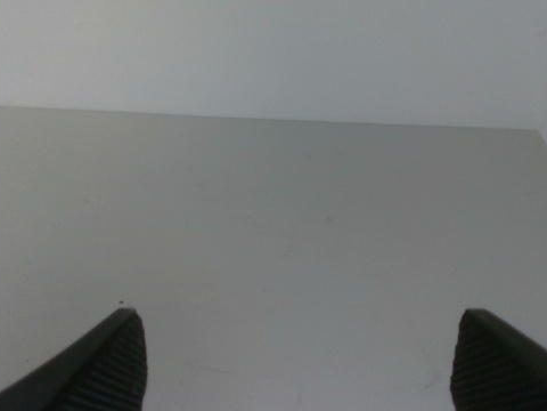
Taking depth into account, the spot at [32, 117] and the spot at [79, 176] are 7 inches apart.
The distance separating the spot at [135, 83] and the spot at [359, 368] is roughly 19 inches.
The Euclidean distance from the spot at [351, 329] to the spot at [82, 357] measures 11 inches.
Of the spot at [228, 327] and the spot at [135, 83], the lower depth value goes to the spot at [228, 327].
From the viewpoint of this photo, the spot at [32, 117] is 25 inches away.
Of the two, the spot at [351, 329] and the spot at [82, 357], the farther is the spot at [351, 329].
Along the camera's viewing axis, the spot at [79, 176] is 20 inches out.
